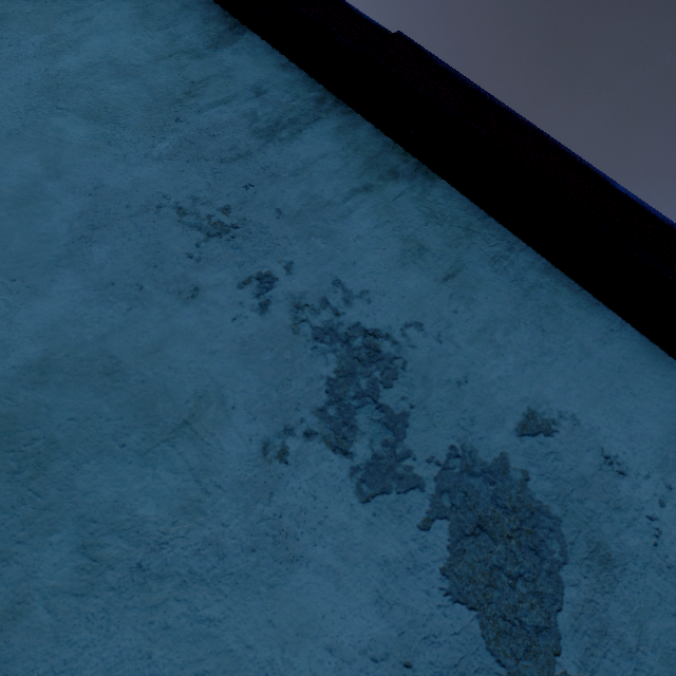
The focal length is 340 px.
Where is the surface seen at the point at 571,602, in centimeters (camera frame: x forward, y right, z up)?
(58, 40, -46)

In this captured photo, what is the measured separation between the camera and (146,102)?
3.19 feet

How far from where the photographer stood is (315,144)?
97 centimetres

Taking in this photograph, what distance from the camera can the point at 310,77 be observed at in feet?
3.56

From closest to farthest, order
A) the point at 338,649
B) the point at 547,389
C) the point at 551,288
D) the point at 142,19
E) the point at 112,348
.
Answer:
the point at 338,649 → the point at 112,348 → the point at 547,389 → the point at 551,288 → the point at 142,19

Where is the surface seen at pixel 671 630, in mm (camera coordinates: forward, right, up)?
(580, 571, -501)

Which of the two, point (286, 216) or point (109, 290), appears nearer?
point (109, 290)

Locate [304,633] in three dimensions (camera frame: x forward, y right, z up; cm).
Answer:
(53, -5, -47)

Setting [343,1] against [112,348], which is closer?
[112,348]

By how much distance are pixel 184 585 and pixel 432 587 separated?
1.34ft

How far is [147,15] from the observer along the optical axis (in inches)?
44.8

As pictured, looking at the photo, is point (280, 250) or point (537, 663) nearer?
point (537, 663)

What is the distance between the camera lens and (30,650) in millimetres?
499

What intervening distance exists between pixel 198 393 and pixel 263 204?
1.64 feet

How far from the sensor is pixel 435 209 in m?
0.91

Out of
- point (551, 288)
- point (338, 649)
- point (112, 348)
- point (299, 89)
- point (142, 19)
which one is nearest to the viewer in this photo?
point (338, 649)

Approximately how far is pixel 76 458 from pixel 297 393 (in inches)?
15.9

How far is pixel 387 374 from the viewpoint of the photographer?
0.71 metres

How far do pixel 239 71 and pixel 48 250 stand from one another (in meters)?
0.79

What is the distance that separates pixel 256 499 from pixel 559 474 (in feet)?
1.92

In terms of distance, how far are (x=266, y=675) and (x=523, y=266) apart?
967 mm

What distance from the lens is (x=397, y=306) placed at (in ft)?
2.56

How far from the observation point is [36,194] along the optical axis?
0.81m
